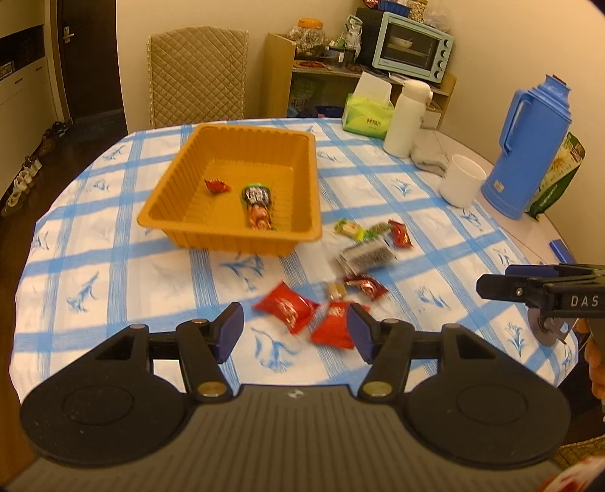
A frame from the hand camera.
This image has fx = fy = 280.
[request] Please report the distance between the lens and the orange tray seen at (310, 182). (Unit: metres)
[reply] Its depth is about 0.377 m.
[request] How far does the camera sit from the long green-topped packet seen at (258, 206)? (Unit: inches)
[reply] It's about 15.1 in away.
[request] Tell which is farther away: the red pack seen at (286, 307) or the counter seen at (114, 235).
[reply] The counter.
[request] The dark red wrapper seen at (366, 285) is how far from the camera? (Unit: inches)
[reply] Somewhere near 12.9 in.
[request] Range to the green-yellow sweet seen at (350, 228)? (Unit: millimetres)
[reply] It's roughly 404 mm from the lens.
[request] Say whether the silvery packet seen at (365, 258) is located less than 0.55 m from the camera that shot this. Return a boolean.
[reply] True
